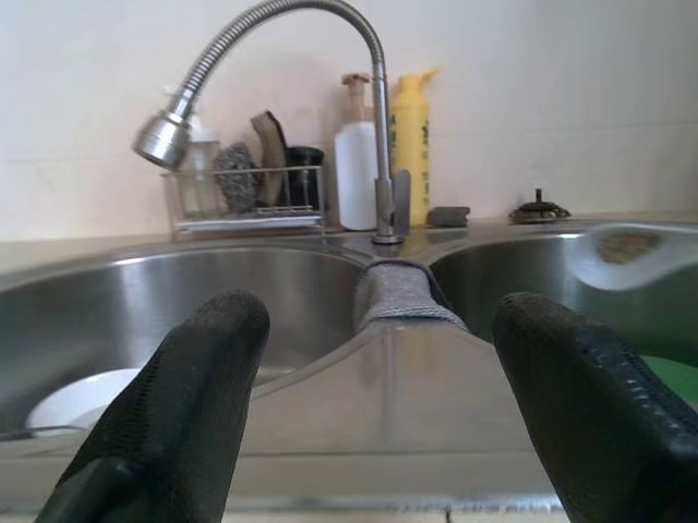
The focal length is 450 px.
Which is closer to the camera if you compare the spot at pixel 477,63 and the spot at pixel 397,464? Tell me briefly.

The spot at pixel 397,464 is closer.

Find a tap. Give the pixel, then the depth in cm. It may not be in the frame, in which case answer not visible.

255,16, 40 cm

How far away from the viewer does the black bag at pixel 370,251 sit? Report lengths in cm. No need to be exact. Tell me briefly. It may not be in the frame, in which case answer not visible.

not visible

